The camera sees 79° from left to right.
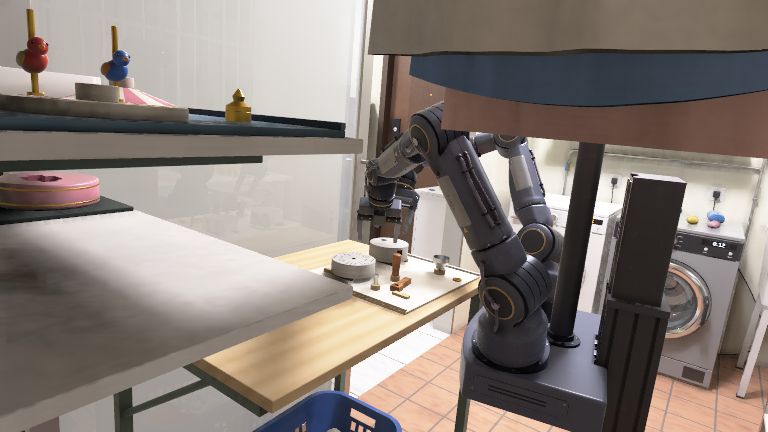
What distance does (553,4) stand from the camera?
415 mm

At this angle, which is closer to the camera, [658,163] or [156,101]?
[156,101]

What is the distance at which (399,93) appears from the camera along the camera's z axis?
4268 mm

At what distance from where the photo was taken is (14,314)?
413mm

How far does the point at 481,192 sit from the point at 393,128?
11.639ft

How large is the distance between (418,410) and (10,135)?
2142 mm

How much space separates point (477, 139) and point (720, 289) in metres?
1.90

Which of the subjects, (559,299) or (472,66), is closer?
(472,66)

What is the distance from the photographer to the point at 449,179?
0.86 metres

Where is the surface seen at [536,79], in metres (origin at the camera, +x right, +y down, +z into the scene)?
(0.173, -0.155, 0.533)

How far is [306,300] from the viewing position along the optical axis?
496 mm

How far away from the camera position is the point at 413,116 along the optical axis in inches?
34.46

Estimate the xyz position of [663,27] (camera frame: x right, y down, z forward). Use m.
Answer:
(0.219, -0.148, 0.368)

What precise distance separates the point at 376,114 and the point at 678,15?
407.6 cm

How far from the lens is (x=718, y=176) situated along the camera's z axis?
2.89 m

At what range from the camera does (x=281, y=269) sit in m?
0.59

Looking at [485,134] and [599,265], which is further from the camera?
[599,265]

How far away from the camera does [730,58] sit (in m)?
0.43

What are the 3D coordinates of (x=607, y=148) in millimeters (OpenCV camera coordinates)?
(1538, -465, 3237)

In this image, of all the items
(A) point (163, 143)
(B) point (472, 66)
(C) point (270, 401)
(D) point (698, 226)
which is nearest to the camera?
(A) point (163, 143)

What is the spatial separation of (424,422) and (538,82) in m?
1.87

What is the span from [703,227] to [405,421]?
6.309 feet

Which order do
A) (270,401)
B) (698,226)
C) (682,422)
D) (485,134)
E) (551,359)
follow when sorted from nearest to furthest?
(270,401), (551,359), (485,134), (682,422), (698,226)
